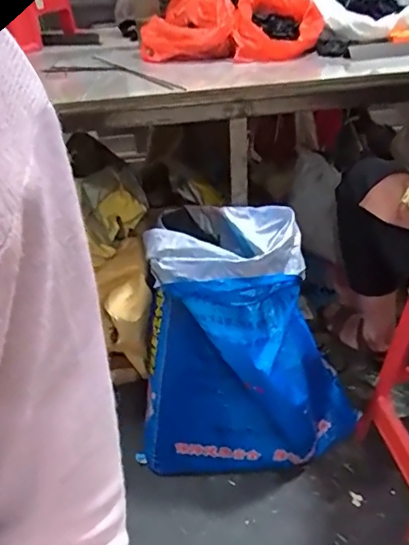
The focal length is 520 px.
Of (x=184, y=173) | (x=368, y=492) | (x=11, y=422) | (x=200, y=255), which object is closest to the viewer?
(x=11, y=422)

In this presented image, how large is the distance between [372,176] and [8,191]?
96.7cm

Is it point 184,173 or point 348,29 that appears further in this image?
point 184,173

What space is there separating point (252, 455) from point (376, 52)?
926 millimetres

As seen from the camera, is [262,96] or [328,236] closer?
[262,96]

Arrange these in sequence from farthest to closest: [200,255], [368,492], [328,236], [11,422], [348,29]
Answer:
[328,236]
[348,29]
[368,492]
[200,255]
[11,422]

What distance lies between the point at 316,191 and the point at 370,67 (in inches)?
15.38

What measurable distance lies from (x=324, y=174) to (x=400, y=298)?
0.456 m

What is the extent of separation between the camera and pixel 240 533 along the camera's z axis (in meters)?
1.016

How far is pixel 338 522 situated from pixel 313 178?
35.32 inches

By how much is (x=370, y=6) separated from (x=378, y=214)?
2.201 ft

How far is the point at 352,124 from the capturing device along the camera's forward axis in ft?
4.509

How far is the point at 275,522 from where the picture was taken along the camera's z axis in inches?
40.43

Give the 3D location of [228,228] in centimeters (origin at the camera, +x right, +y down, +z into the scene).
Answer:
(5.0, -9.3, 109.6)

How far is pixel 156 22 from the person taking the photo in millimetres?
1265

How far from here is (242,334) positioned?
962 millimetres

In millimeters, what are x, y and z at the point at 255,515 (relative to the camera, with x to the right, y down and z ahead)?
(104, 497, 1042)

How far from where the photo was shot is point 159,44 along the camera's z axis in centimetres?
126.2

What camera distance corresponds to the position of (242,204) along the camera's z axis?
1.093 meters

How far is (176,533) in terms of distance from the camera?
1.019m

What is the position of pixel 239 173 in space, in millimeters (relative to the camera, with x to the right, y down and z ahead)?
(72, -203, 1078)

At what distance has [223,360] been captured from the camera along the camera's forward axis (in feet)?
3.423

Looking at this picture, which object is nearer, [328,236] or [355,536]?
[355,536]
